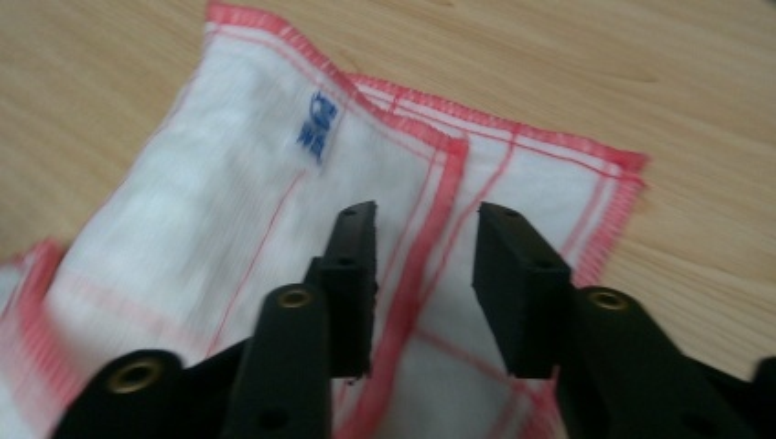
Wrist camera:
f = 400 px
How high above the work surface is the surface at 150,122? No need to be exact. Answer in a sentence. Relative to the work surface, the height of the surface at 150,122 is 0 millimetres.
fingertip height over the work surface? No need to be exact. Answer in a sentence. To bring its tips level with the work surface, the hand must descend 21 millimetres.
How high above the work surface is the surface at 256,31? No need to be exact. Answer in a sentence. Relative to the work surface, the height of the surface at 256,31 is 15 millimetres.
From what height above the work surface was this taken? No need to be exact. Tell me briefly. The lens's height over the work surface is 123 millimetres.
